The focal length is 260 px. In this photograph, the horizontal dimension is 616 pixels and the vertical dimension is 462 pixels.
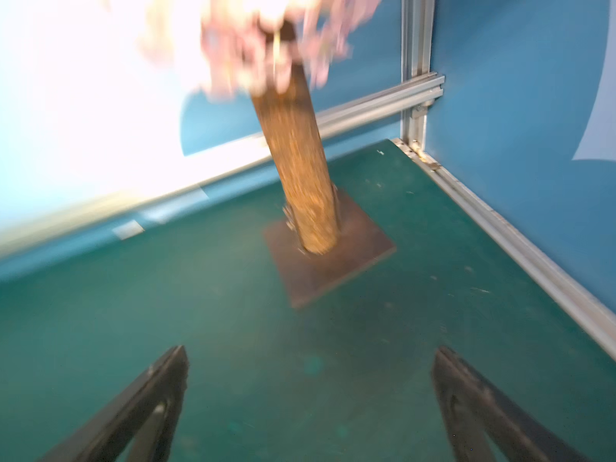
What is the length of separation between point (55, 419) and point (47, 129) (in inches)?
13.35

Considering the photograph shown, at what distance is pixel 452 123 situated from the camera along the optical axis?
0.394 metres

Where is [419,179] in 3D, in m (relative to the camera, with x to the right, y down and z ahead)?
(0.171, -0.075, 0.401)

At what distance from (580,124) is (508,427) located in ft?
0.969

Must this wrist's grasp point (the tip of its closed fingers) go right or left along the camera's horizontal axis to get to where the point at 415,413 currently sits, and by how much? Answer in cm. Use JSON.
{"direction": "right", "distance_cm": 8.9}

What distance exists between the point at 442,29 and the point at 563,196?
25.7 cm

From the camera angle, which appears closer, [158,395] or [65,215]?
[158,395]

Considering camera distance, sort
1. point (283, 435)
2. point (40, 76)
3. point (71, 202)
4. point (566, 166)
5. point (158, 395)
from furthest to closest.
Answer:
1. point (71, 202)
2. point (40, 76)
3. point (566, 166)
4. point (283, 435)
5. point (158, 395)

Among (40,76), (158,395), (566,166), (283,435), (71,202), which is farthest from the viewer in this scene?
(71,202)

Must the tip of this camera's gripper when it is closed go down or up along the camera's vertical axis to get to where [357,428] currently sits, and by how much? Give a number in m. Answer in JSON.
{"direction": "down", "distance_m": 0.104}

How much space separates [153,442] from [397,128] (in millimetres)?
517

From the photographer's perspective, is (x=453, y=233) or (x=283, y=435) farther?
(x=453, y=233)

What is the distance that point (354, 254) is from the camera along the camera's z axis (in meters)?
0.331

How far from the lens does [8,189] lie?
14.76 inches

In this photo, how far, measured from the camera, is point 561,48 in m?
0.233

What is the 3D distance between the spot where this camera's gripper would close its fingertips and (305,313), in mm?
202

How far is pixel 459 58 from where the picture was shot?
34.8 cm

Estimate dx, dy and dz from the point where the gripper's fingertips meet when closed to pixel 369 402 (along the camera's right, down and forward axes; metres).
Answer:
(0.054, 0.090, 0.132)

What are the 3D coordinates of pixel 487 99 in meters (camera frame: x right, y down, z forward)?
(0.227, -0.156, 0.327)

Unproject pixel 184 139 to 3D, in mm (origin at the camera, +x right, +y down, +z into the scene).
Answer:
(-202, -139, 413)

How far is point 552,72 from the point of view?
0.808ft

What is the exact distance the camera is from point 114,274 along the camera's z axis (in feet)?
1.345

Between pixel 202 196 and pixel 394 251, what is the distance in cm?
35.4

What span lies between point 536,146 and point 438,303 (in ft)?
0.630

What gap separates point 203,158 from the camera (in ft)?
1.338

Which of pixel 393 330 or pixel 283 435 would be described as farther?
pixel 393 330

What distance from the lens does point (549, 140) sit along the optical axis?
0.268 meters
